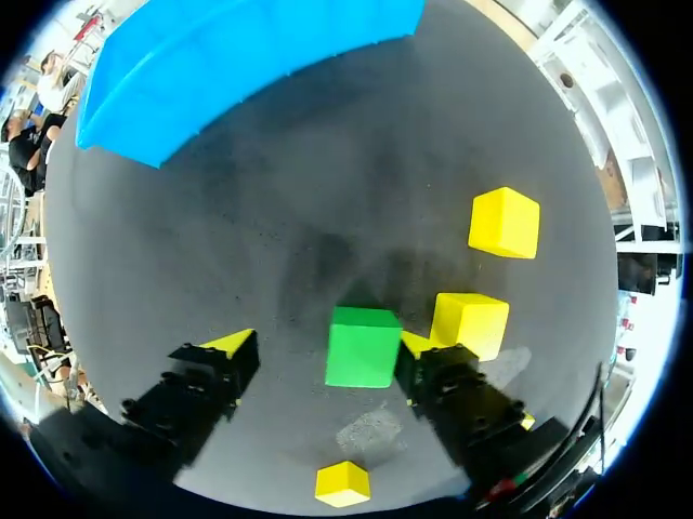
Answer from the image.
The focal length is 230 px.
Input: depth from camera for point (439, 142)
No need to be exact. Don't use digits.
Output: Eleven centimetres
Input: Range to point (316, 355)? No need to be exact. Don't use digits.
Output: Eleven centimetres
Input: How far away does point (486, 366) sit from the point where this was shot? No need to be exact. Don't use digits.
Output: Eleven centimetres
